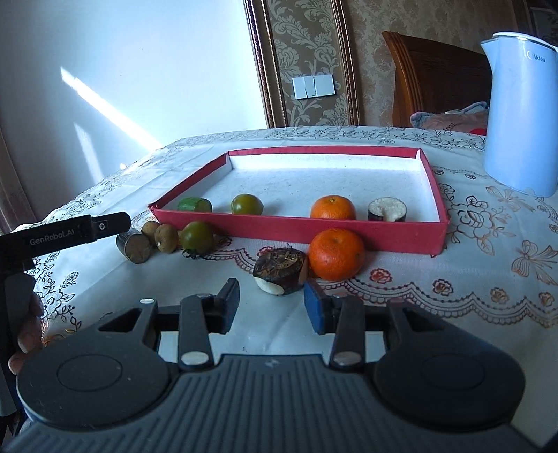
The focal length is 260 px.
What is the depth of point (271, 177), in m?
0.388
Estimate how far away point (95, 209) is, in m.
0.441
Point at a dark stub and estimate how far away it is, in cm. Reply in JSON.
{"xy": [134, 247], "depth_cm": 25.5}
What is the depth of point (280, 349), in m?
0.152
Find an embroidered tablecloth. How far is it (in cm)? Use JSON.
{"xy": [488, 279], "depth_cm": 15.3}
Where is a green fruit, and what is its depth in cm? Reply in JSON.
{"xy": [247, 204], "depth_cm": 27.4}
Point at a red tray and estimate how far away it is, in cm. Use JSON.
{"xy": [395, 237], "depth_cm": 19.7}
